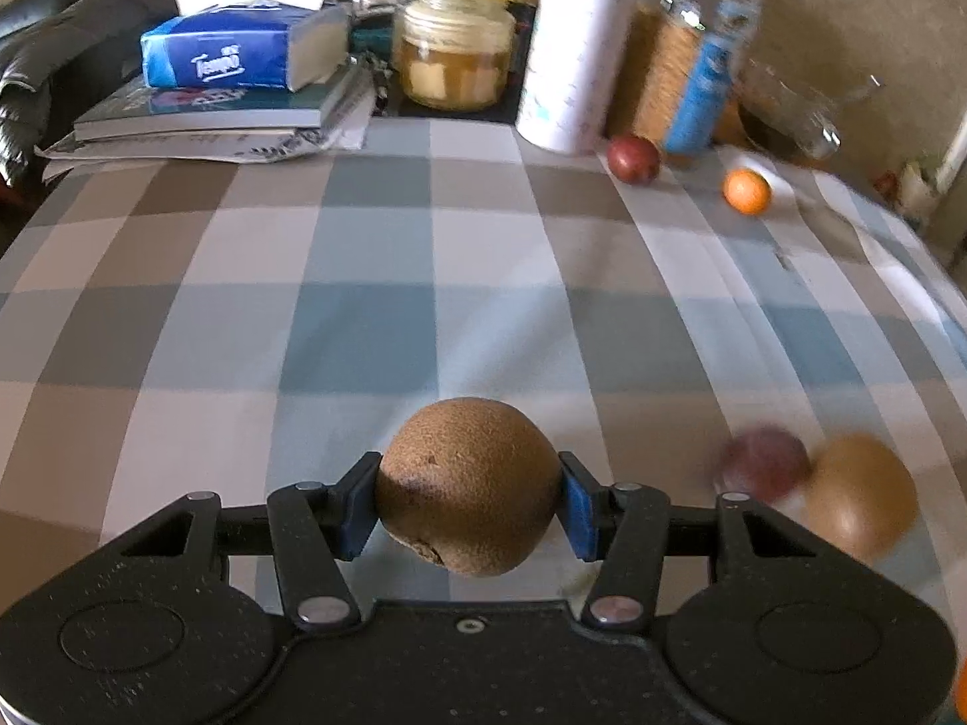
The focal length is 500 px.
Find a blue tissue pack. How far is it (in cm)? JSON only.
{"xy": [259, 44], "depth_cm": 29.9}
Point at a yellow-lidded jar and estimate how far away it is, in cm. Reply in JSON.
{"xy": [459, 26], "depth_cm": 31.8}
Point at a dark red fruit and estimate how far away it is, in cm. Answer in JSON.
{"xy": [633, 158], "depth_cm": 31.1}
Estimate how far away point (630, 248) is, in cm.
28.0
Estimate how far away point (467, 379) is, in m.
0.203
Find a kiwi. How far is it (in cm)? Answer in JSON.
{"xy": [469, 477], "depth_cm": 11.9}
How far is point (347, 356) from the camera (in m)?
0.202
